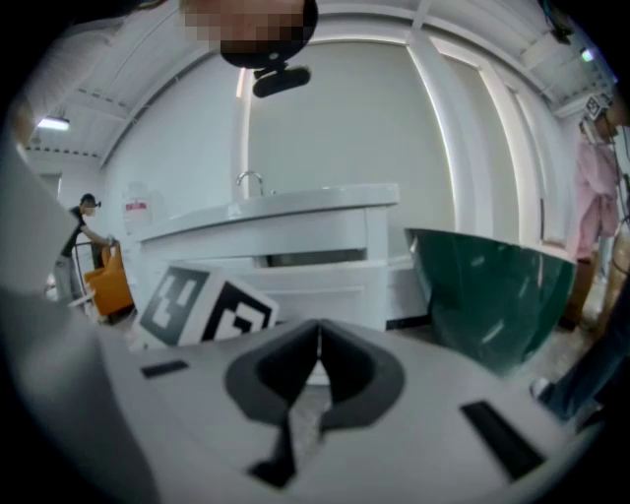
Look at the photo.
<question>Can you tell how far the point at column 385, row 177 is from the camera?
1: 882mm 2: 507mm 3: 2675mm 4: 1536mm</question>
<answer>1</answer>
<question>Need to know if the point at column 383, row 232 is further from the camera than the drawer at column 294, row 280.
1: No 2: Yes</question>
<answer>2</answer>
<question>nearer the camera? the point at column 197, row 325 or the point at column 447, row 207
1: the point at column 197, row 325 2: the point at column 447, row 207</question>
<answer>1</answer>
